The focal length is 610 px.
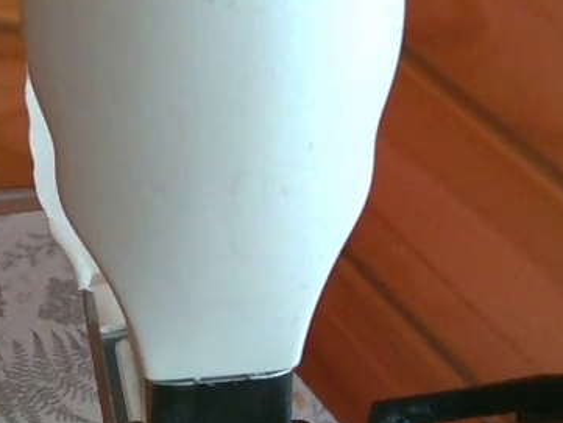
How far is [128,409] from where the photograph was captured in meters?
0.15

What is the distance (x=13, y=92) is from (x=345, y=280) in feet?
1.34

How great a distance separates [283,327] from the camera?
2.89 inches

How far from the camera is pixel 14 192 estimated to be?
0.64 metres

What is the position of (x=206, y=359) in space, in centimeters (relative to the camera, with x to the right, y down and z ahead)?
(-0.9, 1.8, 7.2)

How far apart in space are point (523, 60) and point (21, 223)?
0.51 metres

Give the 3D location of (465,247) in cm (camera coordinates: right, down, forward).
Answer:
(18.3, 3.7, 63.9)

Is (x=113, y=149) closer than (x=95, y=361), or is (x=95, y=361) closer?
(x=113, y=149)

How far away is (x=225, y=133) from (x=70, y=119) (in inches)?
0.72

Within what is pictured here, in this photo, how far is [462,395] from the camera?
0.21 meters

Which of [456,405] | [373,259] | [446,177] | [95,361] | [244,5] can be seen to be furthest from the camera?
[373,259]

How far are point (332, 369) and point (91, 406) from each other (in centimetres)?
32.1

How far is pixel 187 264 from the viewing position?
6.9 cm

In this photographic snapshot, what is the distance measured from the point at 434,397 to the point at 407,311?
0.47m

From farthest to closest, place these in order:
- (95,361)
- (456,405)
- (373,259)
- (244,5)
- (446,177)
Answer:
1. (373,259)
2. (446,177)
3. (456,405)
4. (95,361)
5. (244,5)

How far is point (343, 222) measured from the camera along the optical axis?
75mm

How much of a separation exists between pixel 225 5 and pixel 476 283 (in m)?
0.62

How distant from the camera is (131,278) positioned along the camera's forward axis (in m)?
0.07

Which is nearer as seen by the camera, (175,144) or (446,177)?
(175,144)

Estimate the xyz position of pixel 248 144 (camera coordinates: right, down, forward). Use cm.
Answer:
(-0.4, -0.7, 6.6)

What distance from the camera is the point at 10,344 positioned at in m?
0.48

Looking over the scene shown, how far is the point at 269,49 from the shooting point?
6.4cm

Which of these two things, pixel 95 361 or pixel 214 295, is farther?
pixel 95 361
